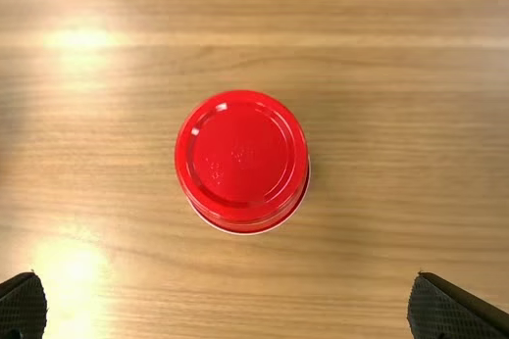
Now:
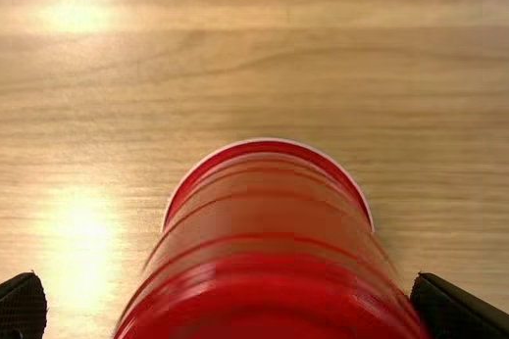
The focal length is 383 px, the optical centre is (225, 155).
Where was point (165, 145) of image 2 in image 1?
[165, 112]
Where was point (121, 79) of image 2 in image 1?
[141, 74]
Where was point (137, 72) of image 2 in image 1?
[151, 70]
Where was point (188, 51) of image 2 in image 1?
[182, 59]
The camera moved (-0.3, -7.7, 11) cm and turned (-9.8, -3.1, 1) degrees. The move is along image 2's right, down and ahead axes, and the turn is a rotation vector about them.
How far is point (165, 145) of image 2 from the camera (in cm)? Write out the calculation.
Match in image 1: (165, 112)
Lens distortion: small
Corrected for the turn = (165, 112) rotated by (9.8, 3.1, -1) degrees = (183, 45)
Disparity in y = 45 - 145 = -100 px
Pixels from centre = 45 - 155 = -110 px
Depth = (focal length * move down - pixels from centre * move ahead) / disparity = (383 * (-7.7) - (-110) * 11) / (-100) = (-2949.1 - (-1210)) / (-100) = -1739.1 / (-100) = 17.4 cm
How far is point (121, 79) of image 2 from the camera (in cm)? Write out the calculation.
Match in image 1: (141, 74)
Lens distortion: small
Corrected for the turn = (141, 74) rotated by (9.8, 3.1, -1) degrees = (157, 5)
Disparity in y = 5 - 79 = -74 px
Pixels from centre = 5 - 155 = -150 px
Depth = (focal length * move down - pixels from centre * move ahead) / disparity = (383 * (-7.7) - (-150) * 11) / (-74) = (-2949.1 - (-1650)) / (-74) = -1299.1 / (-74) = 17.6 cm
